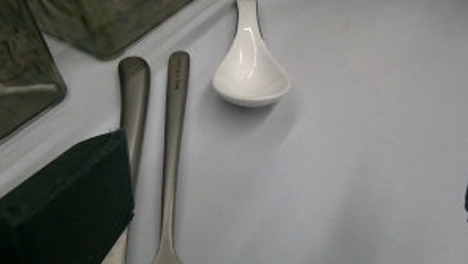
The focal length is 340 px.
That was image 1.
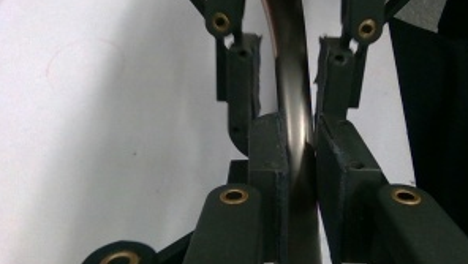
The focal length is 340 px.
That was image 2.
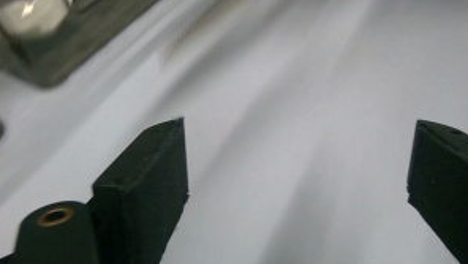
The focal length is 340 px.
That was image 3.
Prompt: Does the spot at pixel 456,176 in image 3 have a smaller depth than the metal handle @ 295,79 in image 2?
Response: yep

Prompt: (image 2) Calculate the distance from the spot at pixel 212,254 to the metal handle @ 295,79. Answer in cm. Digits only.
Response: 6.4

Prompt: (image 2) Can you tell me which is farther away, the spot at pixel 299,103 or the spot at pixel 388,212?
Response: spot at pixel 299,103

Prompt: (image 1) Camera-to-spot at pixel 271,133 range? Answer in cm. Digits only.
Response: 18.6

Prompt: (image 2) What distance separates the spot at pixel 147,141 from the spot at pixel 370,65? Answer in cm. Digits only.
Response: 12.5

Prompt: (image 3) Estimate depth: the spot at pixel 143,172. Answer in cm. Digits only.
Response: 7.4

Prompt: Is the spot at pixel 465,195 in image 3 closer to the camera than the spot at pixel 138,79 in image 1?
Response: yep

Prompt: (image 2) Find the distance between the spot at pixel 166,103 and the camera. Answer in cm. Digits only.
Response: 17.8

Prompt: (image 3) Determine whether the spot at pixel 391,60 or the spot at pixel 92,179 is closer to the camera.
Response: spot at pixel 92,179

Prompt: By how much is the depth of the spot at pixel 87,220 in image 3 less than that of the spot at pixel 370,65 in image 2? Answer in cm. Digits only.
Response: 11.6

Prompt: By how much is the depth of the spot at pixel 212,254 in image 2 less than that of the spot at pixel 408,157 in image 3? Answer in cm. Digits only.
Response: 12.8

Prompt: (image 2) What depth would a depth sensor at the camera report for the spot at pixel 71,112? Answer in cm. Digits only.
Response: 17.8

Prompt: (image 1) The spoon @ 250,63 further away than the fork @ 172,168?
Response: yep

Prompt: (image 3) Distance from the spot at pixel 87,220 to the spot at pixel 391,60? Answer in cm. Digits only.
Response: 22.4

